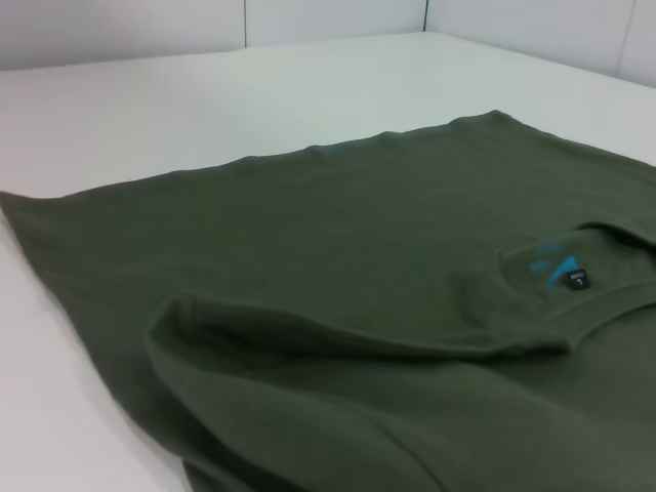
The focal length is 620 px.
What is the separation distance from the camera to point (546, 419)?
0.933ft

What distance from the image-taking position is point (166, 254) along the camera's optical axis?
407 mm

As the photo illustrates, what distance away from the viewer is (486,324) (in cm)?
34.8

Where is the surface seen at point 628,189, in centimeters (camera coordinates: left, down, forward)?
(-25.6, -5.1, 52.6)

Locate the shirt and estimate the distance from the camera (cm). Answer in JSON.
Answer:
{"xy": [359, 236], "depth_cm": 44.0}

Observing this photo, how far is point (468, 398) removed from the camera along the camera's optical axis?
29.6 centimetres

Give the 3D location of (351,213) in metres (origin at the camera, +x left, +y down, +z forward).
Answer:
(-0.022, -0.028, 0.474)

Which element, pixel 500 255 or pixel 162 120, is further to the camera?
pixel 162 120

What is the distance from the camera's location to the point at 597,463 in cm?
26.2

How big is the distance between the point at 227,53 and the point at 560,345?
2.436 ft

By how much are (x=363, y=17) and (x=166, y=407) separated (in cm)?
94.6

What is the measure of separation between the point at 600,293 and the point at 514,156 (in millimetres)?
242

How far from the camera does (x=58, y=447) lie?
0.263 m

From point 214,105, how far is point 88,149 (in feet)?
0.591

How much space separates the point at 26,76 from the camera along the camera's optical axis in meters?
0.770

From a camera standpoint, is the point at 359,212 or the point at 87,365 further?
the point at 359,212

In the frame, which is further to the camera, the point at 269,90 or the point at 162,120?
the point at 269,90

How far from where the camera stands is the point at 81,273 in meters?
0.383
